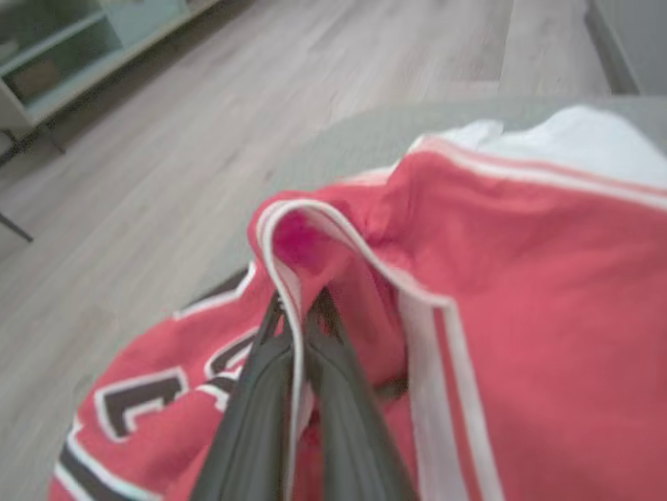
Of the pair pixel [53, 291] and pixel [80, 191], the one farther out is pixel [80, 191].
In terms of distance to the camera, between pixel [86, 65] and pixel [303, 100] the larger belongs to pixel [86, 65].
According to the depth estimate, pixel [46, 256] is 858 millimeters from the camera.
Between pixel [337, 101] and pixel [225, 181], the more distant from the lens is pixel [337, 101].
